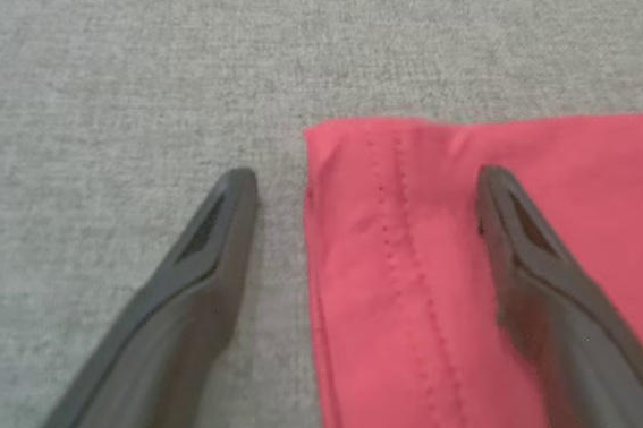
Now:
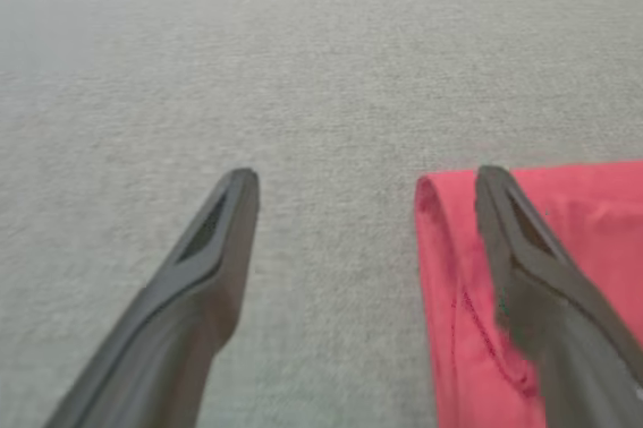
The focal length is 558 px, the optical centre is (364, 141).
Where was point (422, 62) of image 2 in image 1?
[394, 36]
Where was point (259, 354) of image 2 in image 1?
out of view
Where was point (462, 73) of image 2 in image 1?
[469, 66]
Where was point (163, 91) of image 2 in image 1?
out of view
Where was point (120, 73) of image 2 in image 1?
out of view
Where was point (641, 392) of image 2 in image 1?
on the gripper
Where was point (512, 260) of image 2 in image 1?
on the gripper
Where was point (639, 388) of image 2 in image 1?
on the gripper
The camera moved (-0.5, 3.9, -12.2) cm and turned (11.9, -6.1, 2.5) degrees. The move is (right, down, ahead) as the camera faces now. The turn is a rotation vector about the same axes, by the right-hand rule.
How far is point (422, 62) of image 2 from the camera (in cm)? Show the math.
Match in image 1: (394, 36)
Lens distortion: small
Without the rotation = (394, 36) rotated by (-11.9, 6.1, -2.5) degrees = (451, 150)
Disparity in y = 150 - 62 = 88 px
Pixels from centre = 150 - 141 = 9 px
Depth = (focal length · move down - pixels from centre · move ahead) / disparity = (558 · 3.9 - 9 · (-12.2)) / 88 = (2176.2 - (-109.8)) / 88 = 2286 / 88 = 26.0 cm
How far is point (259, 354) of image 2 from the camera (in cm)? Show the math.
Match in image 1: out of view, so can't triangulate
Depth by eye ≈ 14.5 cm
